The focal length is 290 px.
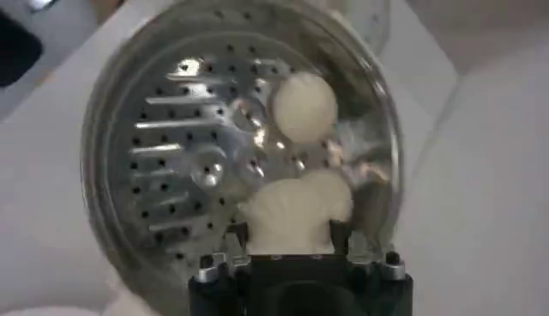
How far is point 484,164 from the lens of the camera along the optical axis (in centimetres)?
52.5

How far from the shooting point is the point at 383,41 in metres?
0.588

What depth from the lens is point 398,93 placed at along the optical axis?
605 mm

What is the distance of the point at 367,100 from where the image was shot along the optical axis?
32.5 cm

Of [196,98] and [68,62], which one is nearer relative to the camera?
[196,98]

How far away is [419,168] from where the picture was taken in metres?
0.618

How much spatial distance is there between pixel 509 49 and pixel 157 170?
0.813m

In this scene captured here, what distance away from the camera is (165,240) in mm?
274

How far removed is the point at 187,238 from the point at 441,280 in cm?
40.1

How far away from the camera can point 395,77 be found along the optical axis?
1.978 ft

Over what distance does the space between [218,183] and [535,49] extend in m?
0.743

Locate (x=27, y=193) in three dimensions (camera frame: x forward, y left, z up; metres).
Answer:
(0.333, 0.297, -0.036)

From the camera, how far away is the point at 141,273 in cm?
23.9

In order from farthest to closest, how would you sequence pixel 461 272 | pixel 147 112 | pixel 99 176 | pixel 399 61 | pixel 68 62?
pixel 399 61
pixel 461 272
pixel 68 62
pixel 147 112
pixel 99 176

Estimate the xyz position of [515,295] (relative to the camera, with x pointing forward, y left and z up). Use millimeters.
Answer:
(365, -309, -171)

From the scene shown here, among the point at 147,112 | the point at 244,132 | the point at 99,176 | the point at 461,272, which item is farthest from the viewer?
the point at 461,272

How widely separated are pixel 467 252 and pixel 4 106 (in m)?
1.119

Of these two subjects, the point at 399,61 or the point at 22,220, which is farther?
the point at 399,61

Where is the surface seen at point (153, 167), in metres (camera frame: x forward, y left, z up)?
(0.270, 0.118, -0.003)

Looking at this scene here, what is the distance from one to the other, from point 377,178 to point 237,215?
0.541 feet

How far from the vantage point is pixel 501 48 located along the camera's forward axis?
680 mm

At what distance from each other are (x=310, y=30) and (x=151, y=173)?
0.703ft

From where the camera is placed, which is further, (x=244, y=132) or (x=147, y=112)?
(x=244, y=132)
